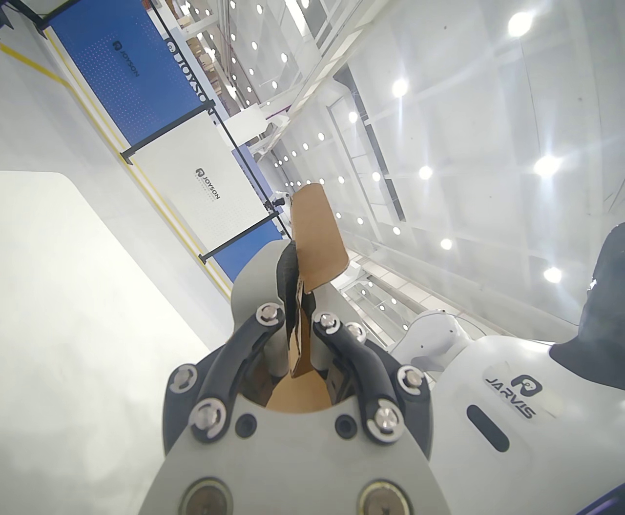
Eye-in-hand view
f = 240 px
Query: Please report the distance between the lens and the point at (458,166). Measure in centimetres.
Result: About 381.7cm.
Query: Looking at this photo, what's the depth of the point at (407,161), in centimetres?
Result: About 461.9cm.
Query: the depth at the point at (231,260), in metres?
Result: About 3.091m.
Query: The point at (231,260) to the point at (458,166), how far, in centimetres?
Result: About 398.9cm.
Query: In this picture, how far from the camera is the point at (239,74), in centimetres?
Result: About 664.2cm.
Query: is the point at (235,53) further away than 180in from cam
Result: Yep.
